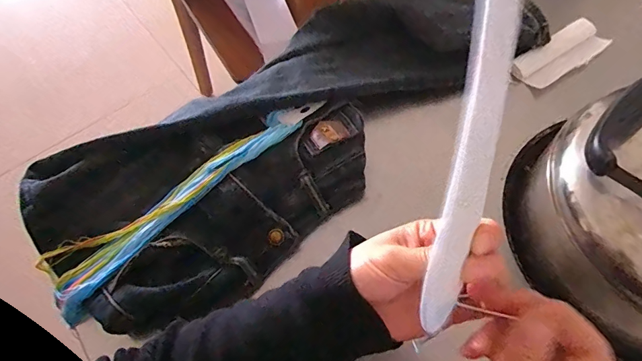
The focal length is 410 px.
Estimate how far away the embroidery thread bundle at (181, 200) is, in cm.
45.1
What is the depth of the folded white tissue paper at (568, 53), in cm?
53.4
